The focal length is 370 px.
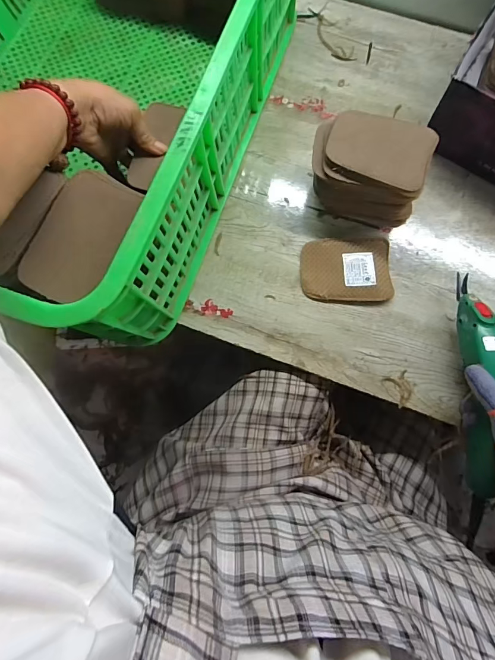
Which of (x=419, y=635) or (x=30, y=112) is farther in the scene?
(x=30, y=112)

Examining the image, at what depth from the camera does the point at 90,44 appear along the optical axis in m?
0.562

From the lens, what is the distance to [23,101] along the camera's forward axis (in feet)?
0.939

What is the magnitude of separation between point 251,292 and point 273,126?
265mm

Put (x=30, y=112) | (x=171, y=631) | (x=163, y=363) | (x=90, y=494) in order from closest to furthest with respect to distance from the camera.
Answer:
1. (x=171, y=631)
2. (x=90, y=494)
3. (x=30, y=112)
4. (x=163, y=363)

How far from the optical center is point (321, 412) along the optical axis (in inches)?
19.57

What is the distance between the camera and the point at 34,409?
17.2 centimetres

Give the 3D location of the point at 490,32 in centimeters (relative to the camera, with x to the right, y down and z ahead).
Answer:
(38.3, -46.9, 49.0)

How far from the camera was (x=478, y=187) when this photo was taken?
0.485 meters

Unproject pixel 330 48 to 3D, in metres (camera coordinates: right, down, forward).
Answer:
(0.139, -0.467, 0.543)

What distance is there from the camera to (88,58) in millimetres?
557

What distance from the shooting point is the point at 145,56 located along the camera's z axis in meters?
0.551

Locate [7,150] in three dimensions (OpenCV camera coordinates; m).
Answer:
(-0.157, -0.122, 0.247)

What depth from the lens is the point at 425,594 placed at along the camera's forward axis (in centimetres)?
23.8

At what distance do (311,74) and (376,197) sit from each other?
0.279 meters

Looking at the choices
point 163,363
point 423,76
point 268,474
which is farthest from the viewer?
point 163,363

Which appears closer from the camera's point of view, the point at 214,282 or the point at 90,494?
the point at 90,494

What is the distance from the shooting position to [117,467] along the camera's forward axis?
1.028 m

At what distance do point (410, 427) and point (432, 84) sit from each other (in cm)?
52.2

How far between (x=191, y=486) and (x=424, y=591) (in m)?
0.288

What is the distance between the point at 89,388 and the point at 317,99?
88.3 cm

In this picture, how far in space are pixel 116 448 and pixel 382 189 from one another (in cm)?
91.4

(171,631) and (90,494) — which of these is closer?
(171,631)
